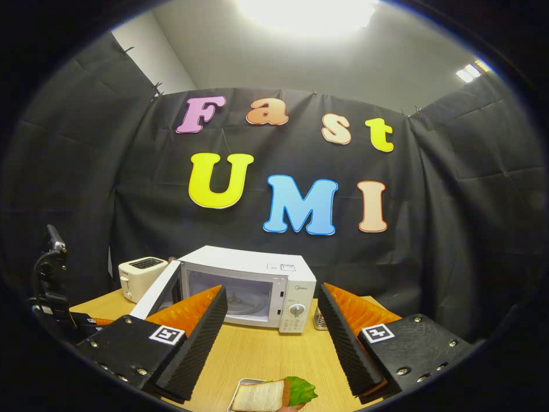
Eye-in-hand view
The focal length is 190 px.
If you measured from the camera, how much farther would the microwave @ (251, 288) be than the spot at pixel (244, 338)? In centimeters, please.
About 11.8 centimeters

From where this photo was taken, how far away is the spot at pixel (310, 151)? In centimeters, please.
About 91.1 centimeters

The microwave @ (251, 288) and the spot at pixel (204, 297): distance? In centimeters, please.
About 46.0 centimeters

